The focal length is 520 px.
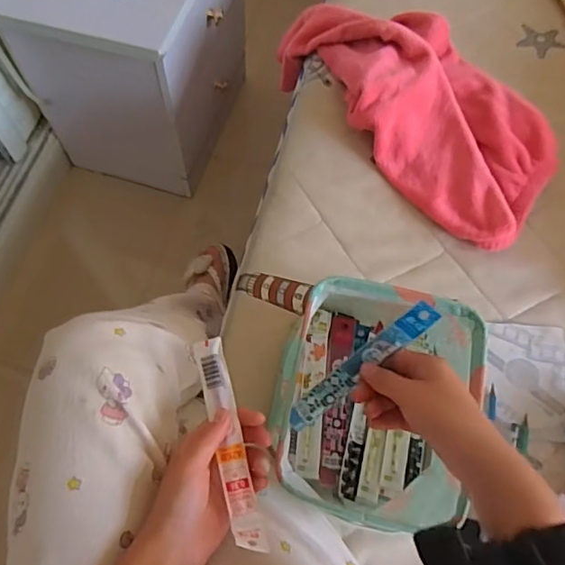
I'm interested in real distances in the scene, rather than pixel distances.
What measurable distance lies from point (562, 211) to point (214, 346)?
0.505 m

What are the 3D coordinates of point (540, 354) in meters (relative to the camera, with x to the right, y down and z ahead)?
(0.280, 0.078, 0.608)

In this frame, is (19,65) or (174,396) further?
(19,65)

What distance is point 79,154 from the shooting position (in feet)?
3.652

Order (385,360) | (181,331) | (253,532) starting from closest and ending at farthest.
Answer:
(253,532) < (385,360) < (181,331)

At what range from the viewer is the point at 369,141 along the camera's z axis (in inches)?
27.89

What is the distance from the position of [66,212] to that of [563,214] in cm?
97.0

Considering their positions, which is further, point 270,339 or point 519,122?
point 519,122

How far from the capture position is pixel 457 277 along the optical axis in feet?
2.134

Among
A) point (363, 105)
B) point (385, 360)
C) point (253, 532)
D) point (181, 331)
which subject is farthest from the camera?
point (363, 105)

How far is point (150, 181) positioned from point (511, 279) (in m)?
0.750

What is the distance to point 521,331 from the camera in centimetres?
62.2

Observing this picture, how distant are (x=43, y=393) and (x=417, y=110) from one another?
562 millimetres

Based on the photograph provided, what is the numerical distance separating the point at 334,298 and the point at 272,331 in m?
0.081

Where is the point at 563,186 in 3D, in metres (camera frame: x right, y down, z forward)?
(0.359, -0.125, 0.710)

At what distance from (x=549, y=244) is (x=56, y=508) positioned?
0.613 metres

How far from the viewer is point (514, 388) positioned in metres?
0.595

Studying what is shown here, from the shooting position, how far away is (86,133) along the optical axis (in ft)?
3.476

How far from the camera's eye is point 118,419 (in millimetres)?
399

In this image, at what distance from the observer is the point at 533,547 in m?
0.330

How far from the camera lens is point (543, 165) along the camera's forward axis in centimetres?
66.8

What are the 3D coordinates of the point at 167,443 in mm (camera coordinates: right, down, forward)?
(-96, 132, 421)

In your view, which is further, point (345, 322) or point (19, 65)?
point (19, 65)
